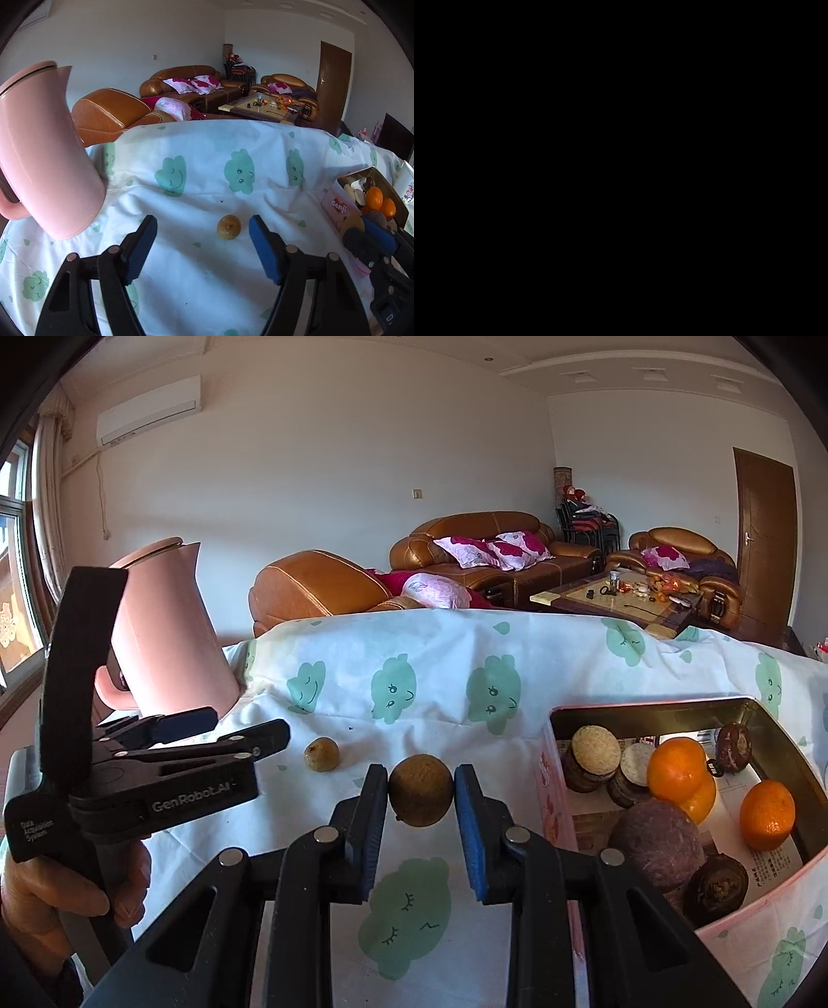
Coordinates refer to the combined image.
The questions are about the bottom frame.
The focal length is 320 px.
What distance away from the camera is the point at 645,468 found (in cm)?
237.9

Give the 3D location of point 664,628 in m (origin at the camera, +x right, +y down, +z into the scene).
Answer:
(1.087, -0.278, 1.072)

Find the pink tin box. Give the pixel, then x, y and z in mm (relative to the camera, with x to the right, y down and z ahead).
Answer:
(554, 790), at (68, 48, 141)

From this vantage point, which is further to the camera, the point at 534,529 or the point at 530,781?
the point at 534,529

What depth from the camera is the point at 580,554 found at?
2.794 metres

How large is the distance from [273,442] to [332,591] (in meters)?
1.666

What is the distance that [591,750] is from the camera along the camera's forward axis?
16.2 centimetres

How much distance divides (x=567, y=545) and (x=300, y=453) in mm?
2797

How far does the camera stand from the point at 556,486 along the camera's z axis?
3454 mm

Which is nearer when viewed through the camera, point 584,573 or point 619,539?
point 584,573

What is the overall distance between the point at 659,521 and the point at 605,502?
801mm

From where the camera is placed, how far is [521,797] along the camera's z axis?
183 millimetres

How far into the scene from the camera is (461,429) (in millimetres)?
2381

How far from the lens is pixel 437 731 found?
23.4cm

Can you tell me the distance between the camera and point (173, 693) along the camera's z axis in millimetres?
270

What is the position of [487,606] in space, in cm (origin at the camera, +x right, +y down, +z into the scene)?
(33.4, -41.2, 145.6)

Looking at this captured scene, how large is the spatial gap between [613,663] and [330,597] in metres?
1.036

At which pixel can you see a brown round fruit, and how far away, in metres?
(420, 790), 0.111 metres
